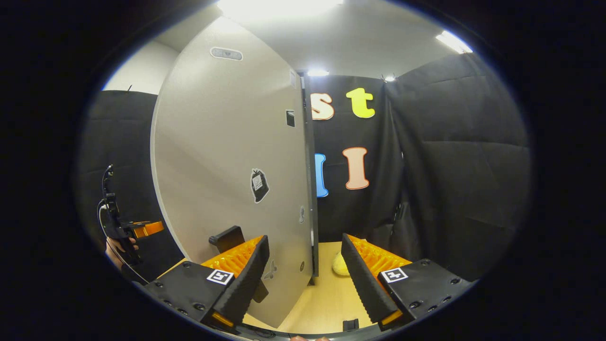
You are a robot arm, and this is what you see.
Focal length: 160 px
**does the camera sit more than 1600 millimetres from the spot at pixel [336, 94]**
nope

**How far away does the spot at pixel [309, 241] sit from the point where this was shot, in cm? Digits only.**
40.8

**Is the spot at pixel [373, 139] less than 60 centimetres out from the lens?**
nope

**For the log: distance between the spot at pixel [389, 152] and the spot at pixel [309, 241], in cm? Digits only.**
80.7

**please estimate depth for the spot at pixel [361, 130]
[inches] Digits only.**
35.0

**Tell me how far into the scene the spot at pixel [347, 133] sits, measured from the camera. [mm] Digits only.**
894

